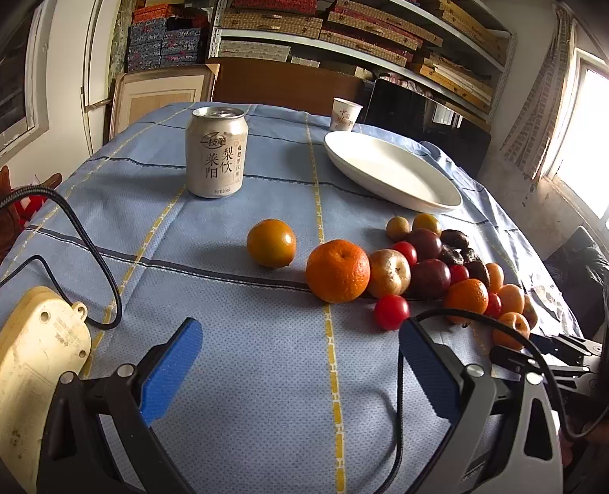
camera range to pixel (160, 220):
0.200 meters
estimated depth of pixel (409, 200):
0.282 meters
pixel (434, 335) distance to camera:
0.172 meters
